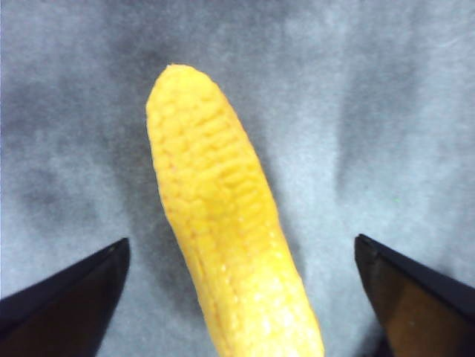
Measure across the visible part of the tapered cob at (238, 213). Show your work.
Actual size ≈ 4.0 cm
Endpoints: (176, 237), (274, 200)
Apparent size = √((274 − 176)² + (237 − 200)²) = 105 px
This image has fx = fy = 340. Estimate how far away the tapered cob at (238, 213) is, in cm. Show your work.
Distance = focal length × actual size / apparent size = 340 × 4.0 / 105 = 13.0 cm
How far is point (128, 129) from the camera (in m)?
0.146
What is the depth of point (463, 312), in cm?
7.1
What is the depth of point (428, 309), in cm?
8.1
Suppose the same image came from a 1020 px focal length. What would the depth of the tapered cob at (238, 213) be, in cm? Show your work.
Distance = focal length × actual size / apparent size = 1020 × 4.0 / 105 = 38.9 cm
